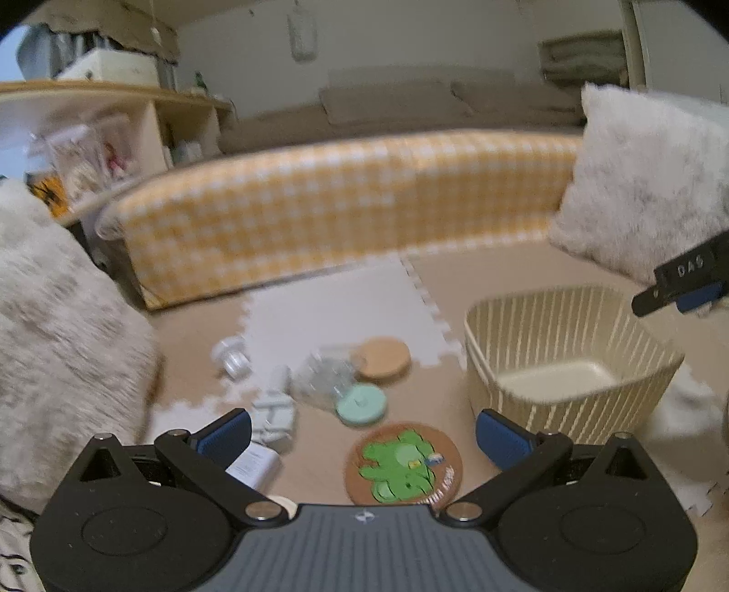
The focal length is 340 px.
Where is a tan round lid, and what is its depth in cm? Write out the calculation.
Pixel: (383, 359)
Edge pixels: (359, 365), (408, 350)
Size in pixels = √((408 − 359)² + (365 − 350)²) = 51 px
Actual size ≈ 5.8 cm
Depth = focal length × actual size / size in pixels = 340 × 5.8 / 51 = 38.7 cm
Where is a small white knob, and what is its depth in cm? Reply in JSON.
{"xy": [233, 358], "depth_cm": 39.7}
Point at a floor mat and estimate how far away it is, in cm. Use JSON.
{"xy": [328, 314], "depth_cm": 50.3}
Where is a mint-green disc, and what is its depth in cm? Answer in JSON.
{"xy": [361, 404], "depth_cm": 33.0}
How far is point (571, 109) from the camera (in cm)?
138.3
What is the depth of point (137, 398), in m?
0.32
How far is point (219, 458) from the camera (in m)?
0.11
